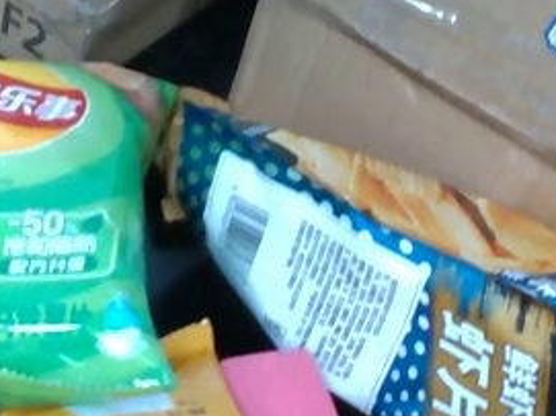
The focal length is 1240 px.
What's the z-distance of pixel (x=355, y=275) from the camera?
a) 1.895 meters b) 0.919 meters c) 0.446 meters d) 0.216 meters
c)
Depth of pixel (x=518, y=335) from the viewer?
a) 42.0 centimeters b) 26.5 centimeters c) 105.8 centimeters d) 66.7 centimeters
a)
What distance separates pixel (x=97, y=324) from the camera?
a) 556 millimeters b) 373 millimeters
b)
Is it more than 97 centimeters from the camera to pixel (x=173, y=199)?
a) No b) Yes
a)
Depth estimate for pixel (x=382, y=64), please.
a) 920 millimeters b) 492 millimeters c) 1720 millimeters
b)
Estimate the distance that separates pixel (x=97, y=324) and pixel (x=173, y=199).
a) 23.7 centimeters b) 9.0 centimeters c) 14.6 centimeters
c)
